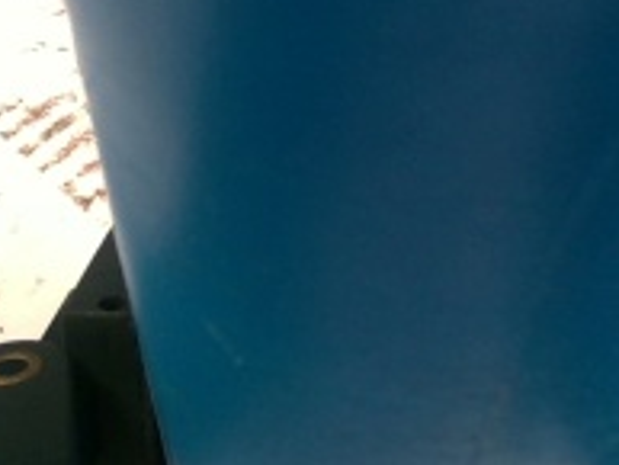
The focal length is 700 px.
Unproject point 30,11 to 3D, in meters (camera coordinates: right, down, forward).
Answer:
(-0.114, -0.090, 0.275)

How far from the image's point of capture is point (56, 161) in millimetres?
220

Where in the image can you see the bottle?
(463,145)

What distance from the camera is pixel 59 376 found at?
0.071 metres

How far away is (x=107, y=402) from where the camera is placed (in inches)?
3.08

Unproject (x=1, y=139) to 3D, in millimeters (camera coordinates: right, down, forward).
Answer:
(-103, -31, 226)

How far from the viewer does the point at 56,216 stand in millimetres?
206

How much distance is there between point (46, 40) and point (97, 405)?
0.221m

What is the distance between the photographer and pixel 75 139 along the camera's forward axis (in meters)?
0.227

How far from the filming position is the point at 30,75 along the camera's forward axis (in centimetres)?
24.8

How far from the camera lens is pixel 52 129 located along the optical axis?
23.0cm

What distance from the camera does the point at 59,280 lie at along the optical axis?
19.2cm
